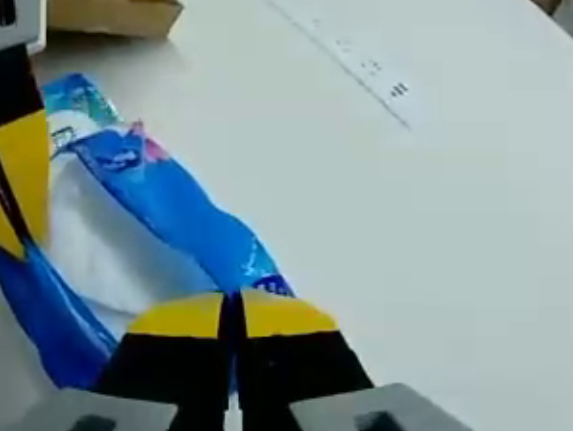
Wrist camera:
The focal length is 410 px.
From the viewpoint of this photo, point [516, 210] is 15 inches away.
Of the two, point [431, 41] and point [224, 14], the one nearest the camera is point [224, 14].
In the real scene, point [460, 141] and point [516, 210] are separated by 4 inches, point to point.
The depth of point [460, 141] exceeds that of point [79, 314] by 11 inches.
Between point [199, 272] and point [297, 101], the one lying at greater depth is point [297, 101].
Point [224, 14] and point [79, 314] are 15 inches apart.
